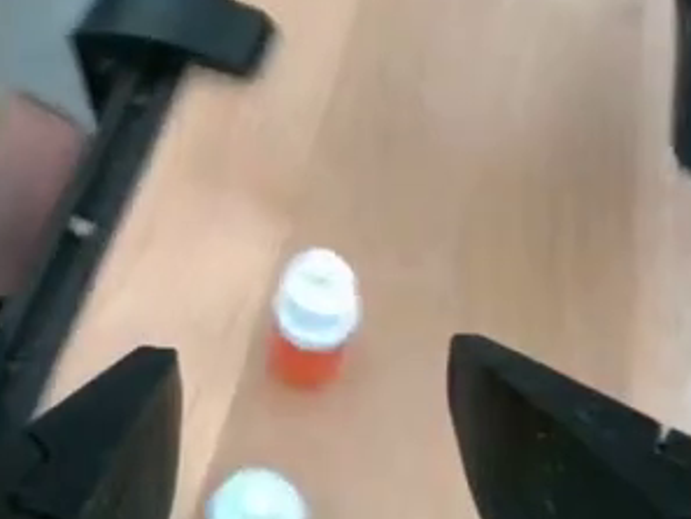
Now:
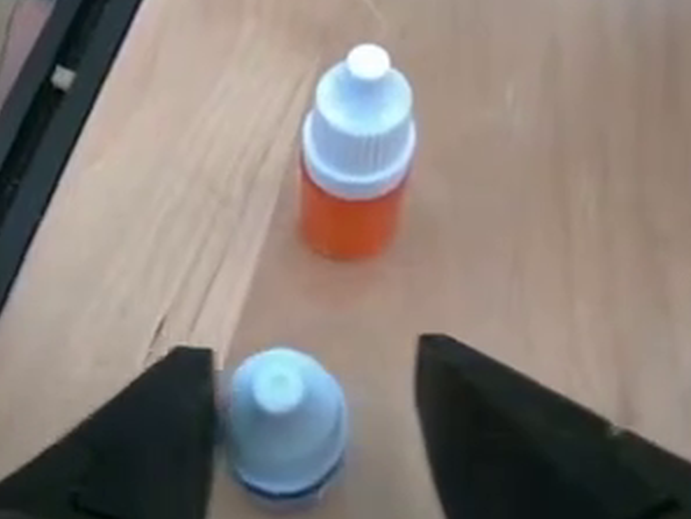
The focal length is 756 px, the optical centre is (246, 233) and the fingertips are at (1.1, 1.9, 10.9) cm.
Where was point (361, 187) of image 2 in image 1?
[316, 342]
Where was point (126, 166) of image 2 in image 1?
[132, 308]
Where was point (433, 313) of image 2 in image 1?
[372, 440]
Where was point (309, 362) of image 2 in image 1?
[277, 478]
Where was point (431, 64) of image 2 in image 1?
[370, 236]
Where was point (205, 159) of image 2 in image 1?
[194, 305]
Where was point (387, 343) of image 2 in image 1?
[338, 464]
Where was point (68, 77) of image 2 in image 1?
[85, 227]
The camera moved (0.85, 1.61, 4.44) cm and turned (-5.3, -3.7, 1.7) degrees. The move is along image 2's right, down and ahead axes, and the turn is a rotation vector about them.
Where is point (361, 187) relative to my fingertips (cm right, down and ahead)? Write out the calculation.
Match in image 1: (316, 342)
Lens distortion: small
Corrected for the turn = (316, 342) rotated by (5.3, 3.7, -1.7) degrees = (367, 269)
Disparity in y = 269 - 187 = 82 px
Pixels from centre = 269 - 233 = 36 px
Depth = (focal length * move down - pixels from centre * move ahead) / disparity = (756 * 1.61 - 36 * 4.44) / 82 = (1217.16 - 159.84) / 82 = 1057.32 / 82 = 12.9 cm
Right of the camera = (x - centre x) * depth / focal length = (361 - 246) * 12.9 / 756 = 2.0 cm
Down from the camera = (y - centre y) * depth / focal length = (187 - 233) * 12.9 / 756 = -0.8 cm
Offset = (right, down, depth) - fingertips = (2.0, -0.8, 12.9) - (1.1, 1.9, 10.9) = (0.9, -2.7, 2.0) cm
Between the fingers? no
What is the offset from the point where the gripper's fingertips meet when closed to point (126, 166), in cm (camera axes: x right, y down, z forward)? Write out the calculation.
Match in image 1: (132, 308)
Lens distortion: small
Corrected for the turn = (132, 308) rotated by (5.3, 3.7, -1.7) degrees = (183, 240)
Disparity in y = 240 - 166 = 74 px
Pixels from centre = 240 - 233 = 7 px
Depth = (focal length * move down - pixels from centre * move ahead) / disparity = (756 * 1.61 - 7 * 4.44) / 74 = (1217.16 - 31.08) / 74 = 1186.08 / 74 = 16.0 cm
Right of the camera = (x - centre x) * depth / focal length = (126 - 246) * 16.0 / 756 = -2.5 cm
Down from the camera = (y - centre y) * depth / focal length = (166 - 233) * 16.0 / 756 = -1.4 cm
Offset = (right, down, depth) - fingertips = (-2.5, -1.4, 16.0) - (1.1, 1.9, 10.9) = (-3.6, -3.3, 5.1) cm
Between the fingers? no
